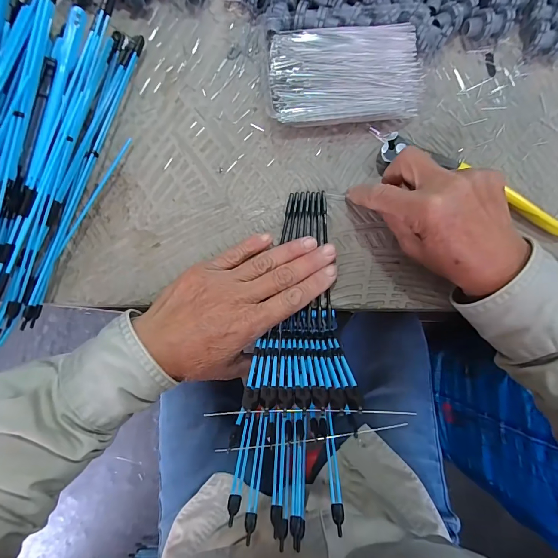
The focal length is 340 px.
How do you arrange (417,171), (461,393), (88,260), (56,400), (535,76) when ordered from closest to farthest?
1. (56,400)
2. (417,171)
3. (88,260)
4. (535,76)
5. (461,393)

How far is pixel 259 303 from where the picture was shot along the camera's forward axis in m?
0.26

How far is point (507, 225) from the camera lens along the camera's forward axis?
228 millimetres

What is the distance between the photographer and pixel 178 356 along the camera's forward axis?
236mm

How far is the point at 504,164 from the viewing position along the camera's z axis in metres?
0.30

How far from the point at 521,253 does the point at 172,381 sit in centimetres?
25.3

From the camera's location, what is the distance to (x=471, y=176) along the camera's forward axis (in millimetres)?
220

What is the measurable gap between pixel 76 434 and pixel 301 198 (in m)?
0.23

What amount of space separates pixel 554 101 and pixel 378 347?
32.0 cm

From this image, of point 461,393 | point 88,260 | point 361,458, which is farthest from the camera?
point 461,393

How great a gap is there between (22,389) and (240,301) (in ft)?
0.49

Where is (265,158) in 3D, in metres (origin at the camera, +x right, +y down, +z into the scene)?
(-0.012, -0.105, 0.296)

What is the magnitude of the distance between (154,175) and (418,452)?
17.58 inches

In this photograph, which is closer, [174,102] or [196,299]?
[196,299]

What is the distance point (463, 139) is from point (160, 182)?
268 millimetres

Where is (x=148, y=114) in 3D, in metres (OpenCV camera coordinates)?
(-0.116, -0.145, 0.301)

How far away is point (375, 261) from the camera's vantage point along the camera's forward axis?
284 millimetres

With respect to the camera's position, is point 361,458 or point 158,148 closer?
point 158,148

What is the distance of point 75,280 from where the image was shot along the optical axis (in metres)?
0.28

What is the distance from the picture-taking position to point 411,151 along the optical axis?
0.24 meters

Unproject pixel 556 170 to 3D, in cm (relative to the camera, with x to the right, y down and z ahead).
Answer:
(24.2, -9.5, 29.6)

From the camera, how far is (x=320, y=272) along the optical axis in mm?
265
